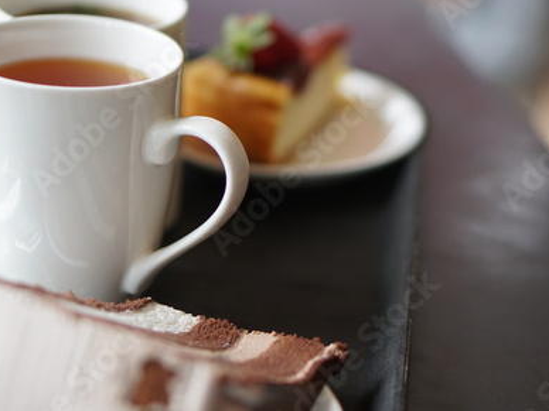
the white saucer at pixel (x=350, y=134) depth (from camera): 727 millimetres
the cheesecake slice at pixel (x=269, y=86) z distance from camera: 719 millimetres
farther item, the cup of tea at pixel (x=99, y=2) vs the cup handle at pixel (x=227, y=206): The cup of tea
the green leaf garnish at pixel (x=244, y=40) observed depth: 708 millimetres
